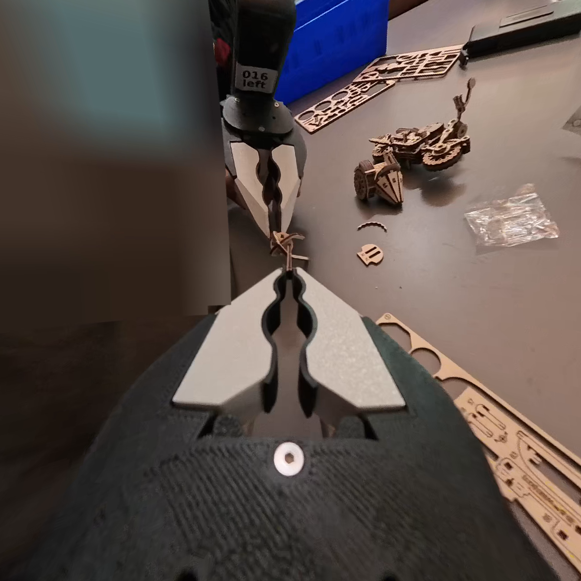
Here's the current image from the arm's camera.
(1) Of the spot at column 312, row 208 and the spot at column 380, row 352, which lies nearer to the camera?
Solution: The spot at column 380, row 352
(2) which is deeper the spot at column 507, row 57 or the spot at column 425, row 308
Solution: The spot at column 507, row 57
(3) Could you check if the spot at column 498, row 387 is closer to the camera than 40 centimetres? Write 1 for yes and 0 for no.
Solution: 1
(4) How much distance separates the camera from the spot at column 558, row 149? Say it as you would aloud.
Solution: Twenty-five centimetres
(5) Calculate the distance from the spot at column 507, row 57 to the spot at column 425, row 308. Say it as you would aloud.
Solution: Forty-three centimetres
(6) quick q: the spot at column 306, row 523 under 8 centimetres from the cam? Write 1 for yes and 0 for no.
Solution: 1
